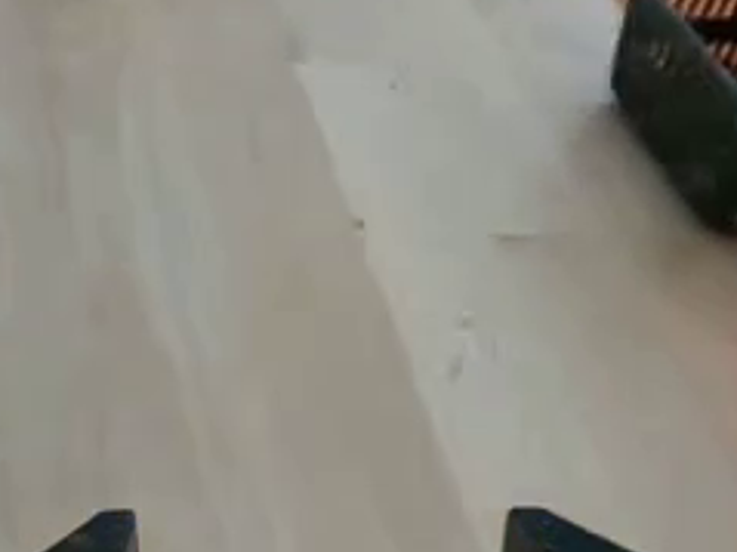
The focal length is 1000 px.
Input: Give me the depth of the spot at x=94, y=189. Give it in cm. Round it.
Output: approx. 32 centimetres
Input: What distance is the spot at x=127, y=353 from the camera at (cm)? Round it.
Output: approx. 28 centimetres
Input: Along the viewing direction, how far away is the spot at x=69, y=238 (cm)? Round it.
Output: approx. 30 centimetres
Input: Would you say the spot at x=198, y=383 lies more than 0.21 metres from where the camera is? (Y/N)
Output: Y
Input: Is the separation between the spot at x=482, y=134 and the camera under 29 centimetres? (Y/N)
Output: N
